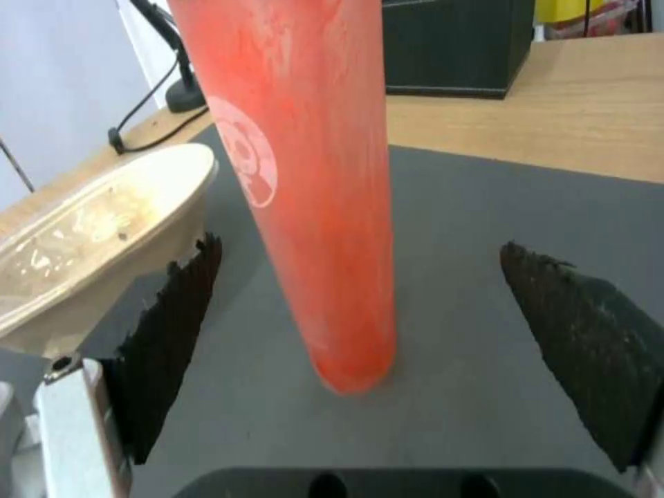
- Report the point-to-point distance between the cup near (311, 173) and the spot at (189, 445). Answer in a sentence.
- The distance is about 6.9 inches.
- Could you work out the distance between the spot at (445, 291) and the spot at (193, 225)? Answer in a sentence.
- They're about 8.3 inches apart.
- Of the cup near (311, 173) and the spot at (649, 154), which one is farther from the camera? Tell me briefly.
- Probably the spot at (649, 154).
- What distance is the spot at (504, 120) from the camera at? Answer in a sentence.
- I'd estimate 15.2 inches.
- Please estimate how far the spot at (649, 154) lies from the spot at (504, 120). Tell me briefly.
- About 5.2 inches.
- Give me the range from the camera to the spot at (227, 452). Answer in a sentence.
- Its depth is about 8.4 inches.
